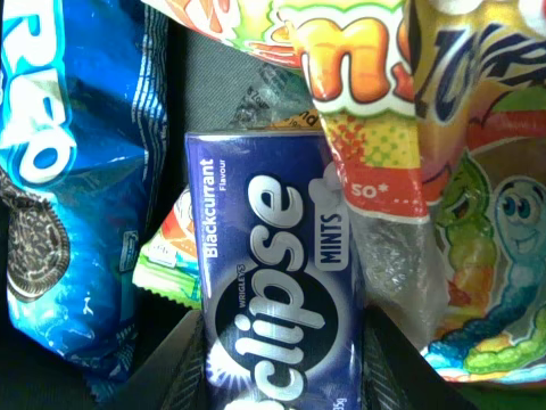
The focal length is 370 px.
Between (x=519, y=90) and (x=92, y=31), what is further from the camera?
(x=92, y=31)

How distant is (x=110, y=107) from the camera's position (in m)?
0.112

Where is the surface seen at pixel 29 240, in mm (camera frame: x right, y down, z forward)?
(-74, 11, 111)

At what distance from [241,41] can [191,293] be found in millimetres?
81

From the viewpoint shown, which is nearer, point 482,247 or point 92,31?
point 482,247

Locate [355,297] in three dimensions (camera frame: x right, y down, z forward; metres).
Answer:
(0.016, 0.018, 0.074)

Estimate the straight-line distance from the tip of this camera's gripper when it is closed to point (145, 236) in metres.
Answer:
0.060

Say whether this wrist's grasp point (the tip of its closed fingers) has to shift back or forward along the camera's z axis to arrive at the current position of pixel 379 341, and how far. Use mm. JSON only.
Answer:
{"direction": "back", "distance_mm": 27}

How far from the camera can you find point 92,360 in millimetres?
121

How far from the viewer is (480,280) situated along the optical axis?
0.078 m

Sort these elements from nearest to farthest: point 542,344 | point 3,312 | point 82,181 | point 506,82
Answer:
point 506,82
point 542,344
point 82,181
point 3,312

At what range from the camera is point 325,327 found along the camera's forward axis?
75 mm

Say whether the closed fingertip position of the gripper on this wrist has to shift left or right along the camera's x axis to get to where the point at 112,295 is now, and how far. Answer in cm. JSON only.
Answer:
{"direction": "left", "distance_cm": 5.4}

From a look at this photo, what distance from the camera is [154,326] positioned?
13.9 centimetres

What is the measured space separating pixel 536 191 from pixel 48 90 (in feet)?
0.410

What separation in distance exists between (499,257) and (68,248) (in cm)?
11.6

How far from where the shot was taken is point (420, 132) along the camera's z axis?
0.191 ft

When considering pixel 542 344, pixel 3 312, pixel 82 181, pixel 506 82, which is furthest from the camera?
pixel 3 312

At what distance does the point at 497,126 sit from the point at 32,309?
13.9cm

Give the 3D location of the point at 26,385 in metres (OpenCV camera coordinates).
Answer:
(-0.079, 0.058, 0.119)

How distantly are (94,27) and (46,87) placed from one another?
0.83 inches

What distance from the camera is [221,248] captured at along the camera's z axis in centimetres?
7.6

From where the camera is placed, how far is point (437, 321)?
0.079 m

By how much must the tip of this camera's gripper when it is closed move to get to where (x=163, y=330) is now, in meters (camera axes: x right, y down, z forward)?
(-0.043, 0.013, 0.045)

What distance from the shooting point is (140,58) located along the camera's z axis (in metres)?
0.111

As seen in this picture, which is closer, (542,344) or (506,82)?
(506,82)
